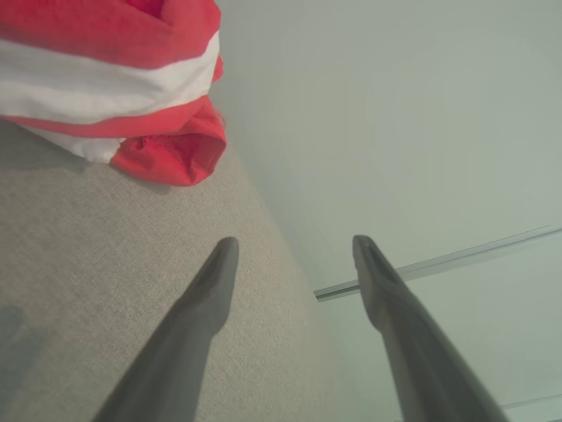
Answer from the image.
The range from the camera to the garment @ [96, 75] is 11.1 cm.
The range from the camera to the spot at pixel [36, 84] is 10.4 cm.
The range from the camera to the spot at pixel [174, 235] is 22.9 cm.
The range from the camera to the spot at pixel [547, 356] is 96.5 cm.
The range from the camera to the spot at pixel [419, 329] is 6.5 cm.
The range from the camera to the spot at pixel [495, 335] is 94.9 cm.
